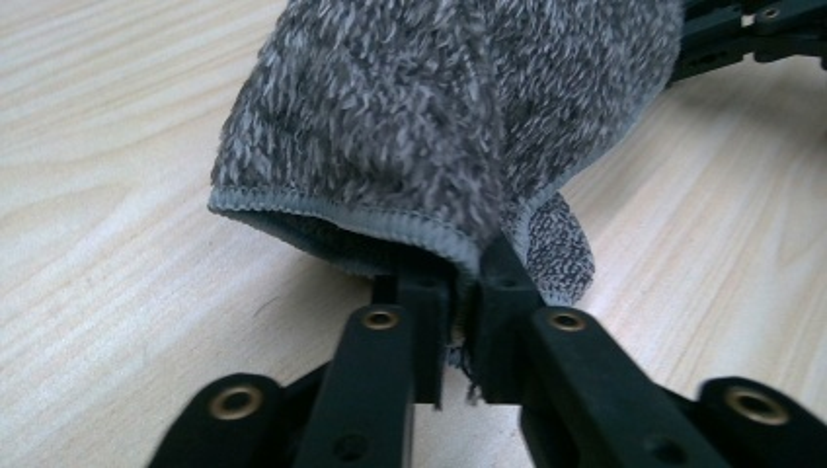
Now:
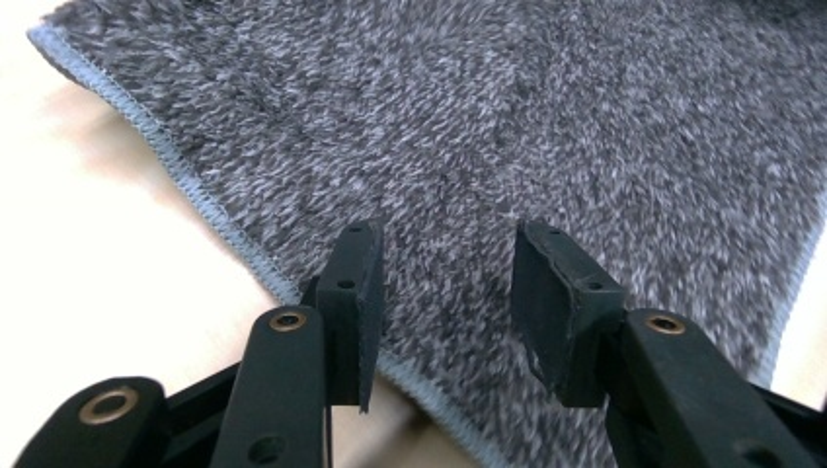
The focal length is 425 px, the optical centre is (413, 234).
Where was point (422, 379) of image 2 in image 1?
hidden
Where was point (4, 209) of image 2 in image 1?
out of view
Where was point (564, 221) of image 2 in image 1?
hidden
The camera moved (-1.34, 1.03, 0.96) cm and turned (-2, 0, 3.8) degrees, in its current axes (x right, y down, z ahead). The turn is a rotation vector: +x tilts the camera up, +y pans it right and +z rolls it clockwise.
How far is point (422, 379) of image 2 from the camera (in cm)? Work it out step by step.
In image 1: hidden, so can't triangulate
Estimated depth ≈ 8.9 cm
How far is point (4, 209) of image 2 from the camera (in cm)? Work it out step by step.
In image 1: out of view, so can't triangulate
Estimated depth ≈ 10.8 cm
